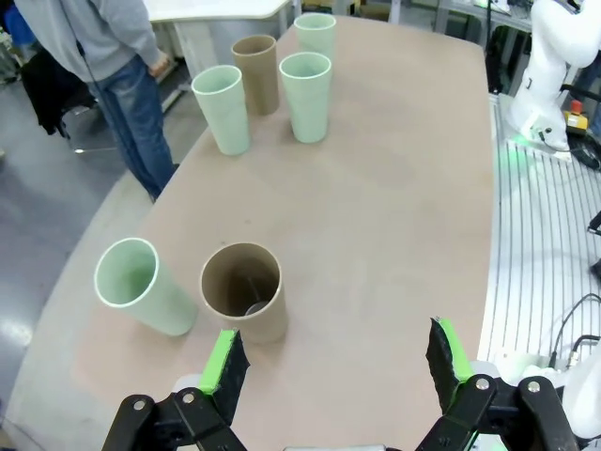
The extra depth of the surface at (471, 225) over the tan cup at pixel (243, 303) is 0.083 m.
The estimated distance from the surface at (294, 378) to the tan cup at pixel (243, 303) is 0.124 m.
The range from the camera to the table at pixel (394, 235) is 0.538 m.
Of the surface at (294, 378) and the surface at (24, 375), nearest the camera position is the surface at (294, 378).
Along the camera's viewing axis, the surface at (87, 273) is 1.558 m out.
